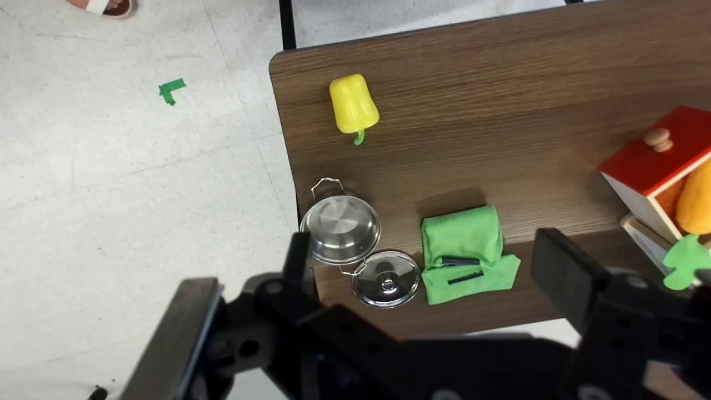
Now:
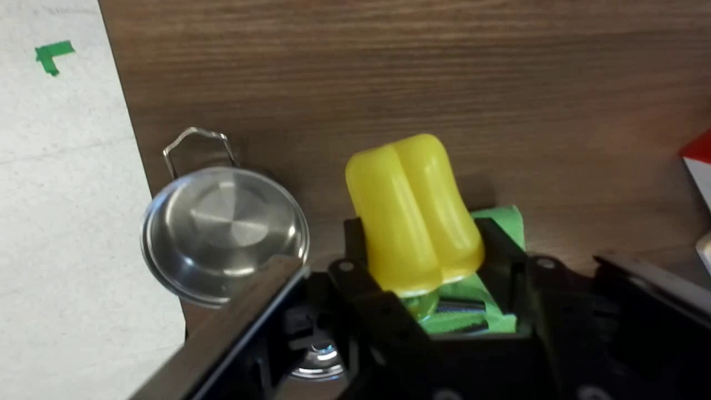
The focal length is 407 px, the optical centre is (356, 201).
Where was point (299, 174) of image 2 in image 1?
[373, 193]
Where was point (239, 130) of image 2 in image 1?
[342, 173]
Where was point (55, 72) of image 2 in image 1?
[173, 102]
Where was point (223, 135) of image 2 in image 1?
[337, 179]
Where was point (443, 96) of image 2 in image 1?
[449, 149]
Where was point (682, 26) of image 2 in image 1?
[585, 101]
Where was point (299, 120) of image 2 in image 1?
[372, 166]
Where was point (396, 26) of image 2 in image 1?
[421, 117]
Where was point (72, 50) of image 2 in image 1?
[184, 85]
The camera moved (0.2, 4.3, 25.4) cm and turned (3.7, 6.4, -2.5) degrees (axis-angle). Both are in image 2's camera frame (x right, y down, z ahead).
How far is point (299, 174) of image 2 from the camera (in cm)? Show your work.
Match in image 1: (373, 193)
Lens distortion: small
Corrected for the turn = (373, 193) rotated by (-3.7, -6.4, 2.5) degrees = (327, 219)
Shift in y = 219 - 174 = 45 px
Pixels from centre = 219 - 201 = 18 px
Depth = (focal length * move down - pixels from centre * move ahead) / shift = (407 * 4.3 - 18 * 25.4) / 45 = (1750.1 - 457.2) / 45 = 1292.9 / 45 = 28.7 cm
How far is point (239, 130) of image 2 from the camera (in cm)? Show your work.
Match in image 1: (342, 173)
Lens distortion: small
Corrected for the turn = (342, 173) rotated by (-3.7, -6.4, 2.5) degrees = (297, 198)
Shift in y = 198 - 130 = 68 px
Pixels from centre = 198 - 201 = -3 px
Depth = (focal length * move down - pixels from centre * move ahead) / shift = (407 * 4.3 - (-3) * 25.4) / 68 = (1750.1 - (-76.2)) / 68 = 1826.3 / 68 = 26.9 cm
